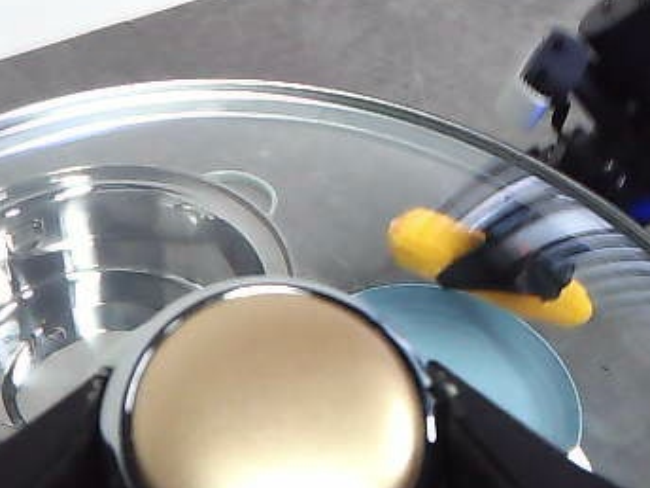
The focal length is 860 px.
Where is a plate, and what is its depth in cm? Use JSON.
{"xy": [513, 360], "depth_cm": 64.2}
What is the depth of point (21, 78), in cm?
91.8
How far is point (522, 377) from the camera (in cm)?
63.1
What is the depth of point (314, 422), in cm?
10.7
